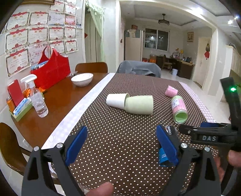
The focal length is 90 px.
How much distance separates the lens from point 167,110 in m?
0.40

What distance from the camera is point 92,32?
5.883ft

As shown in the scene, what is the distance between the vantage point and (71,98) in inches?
18.87

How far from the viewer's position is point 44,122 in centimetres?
30.6

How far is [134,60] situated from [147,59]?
4.033ft

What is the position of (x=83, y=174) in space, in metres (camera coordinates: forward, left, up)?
(0.169, 0.098, -0.189)

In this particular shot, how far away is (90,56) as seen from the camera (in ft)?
7.04

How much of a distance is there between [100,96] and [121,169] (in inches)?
14.86

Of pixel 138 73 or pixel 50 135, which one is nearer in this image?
pixel 50 135

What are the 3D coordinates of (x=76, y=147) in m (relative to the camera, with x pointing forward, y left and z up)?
(0.080, 0.046, -0.048)

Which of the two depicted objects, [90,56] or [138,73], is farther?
[90,56]

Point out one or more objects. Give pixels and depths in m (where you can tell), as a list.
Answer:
- spray bottle (37, 101)
- bare wood table (59, 99): 0.469 m
- cup (164, 155)
- red bag (50, 72): 0.602 m
- white bowl (82, 78)

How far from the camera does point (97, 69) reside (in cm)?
98.9

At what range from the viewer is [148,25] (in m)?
3.42

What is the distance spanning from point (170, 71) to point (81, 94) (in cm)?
431.9

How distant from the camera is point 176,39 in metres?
3.46

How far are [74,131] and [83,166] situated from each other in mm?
137

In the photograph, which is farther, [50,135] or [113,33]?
[113,33]
